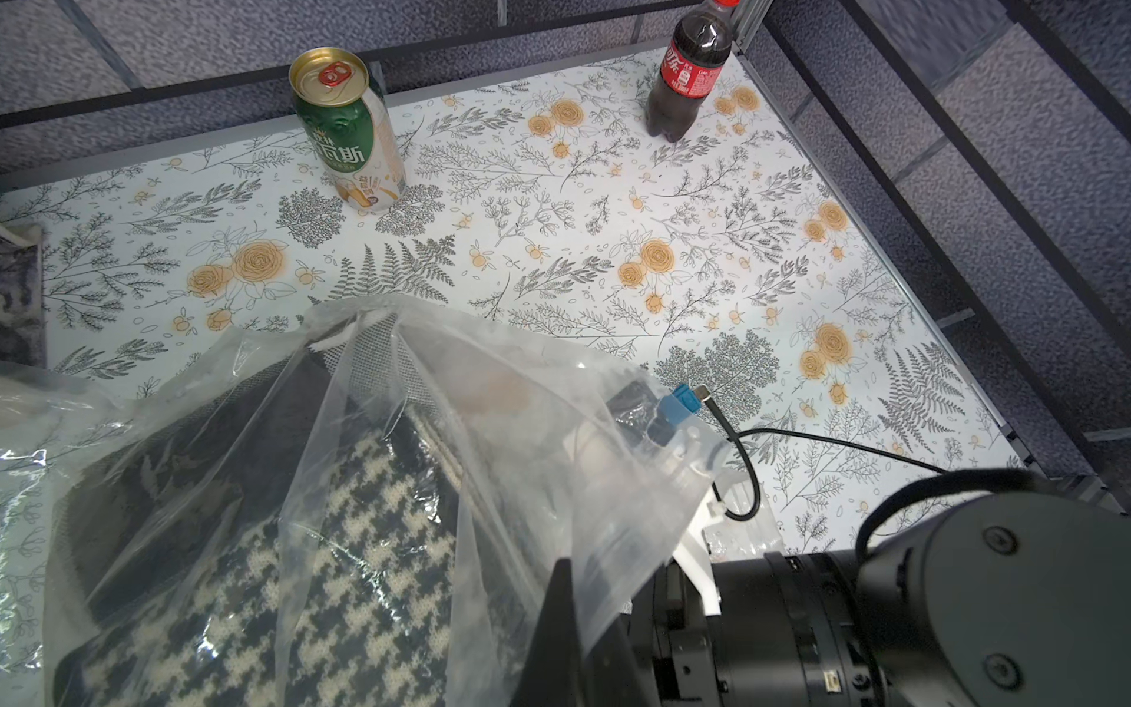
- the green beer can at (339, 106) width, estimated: 6.2 cm.
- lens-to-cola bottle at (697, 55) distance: 40.0 cm.
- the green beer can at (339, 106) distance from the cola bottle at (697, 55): 33.6 cm.
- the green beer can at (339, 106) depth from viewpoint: 28.8 cm.
